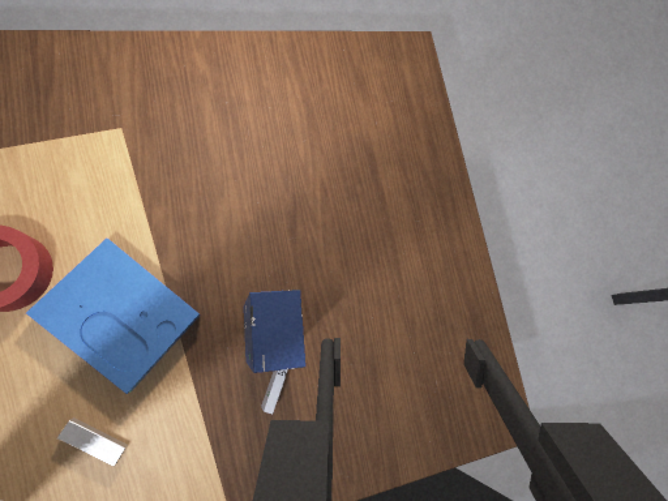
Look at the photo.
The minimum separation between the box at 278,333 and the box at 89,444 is 19 centimeters.
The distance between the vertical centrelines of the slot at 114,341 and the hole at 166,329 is 7 centimeters.
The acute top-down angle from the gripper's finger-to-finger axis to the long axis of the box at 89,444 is 28 deg.
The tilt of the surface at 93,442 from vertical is 89 deg.
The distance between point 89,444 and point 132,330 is 16 centimeters.
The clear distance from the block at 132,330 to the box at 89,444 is 6 centimeters.
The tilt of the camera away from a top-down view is 18 deg.
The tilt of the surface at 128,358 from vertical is 90 deg.
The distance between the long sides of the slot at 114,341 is 5 centimeters.
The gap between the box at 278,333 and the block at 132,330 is 7 centimeters.
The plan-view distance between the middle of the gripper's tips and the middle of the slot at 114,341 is 22 centimeters.
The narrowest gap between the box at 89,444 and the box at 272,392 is 19 centimeters.
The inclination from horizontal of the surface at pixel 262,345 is 0 deg.
